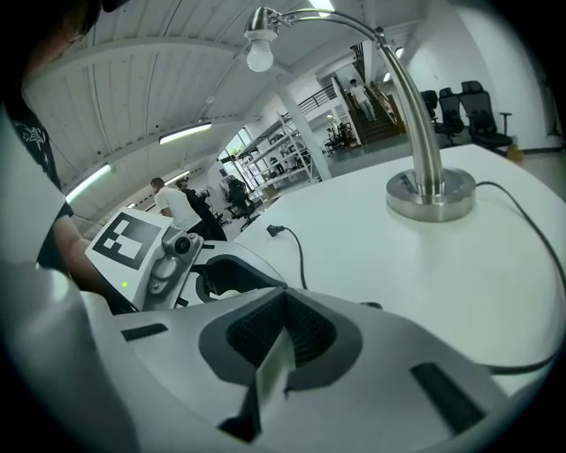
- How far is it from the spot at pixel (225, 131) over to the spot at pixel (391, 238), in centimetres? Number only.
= 516.0
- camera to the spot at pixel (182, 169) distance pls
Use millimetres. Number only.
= 4012
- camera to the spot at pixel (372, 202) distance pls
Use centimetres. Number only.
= 23.5
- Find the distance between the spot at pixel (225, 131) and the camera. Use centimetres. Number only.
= 372.0
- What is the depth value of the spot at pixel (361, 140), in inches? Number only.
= 146.0
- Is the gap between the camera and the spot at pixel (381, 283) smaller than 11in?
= Yep
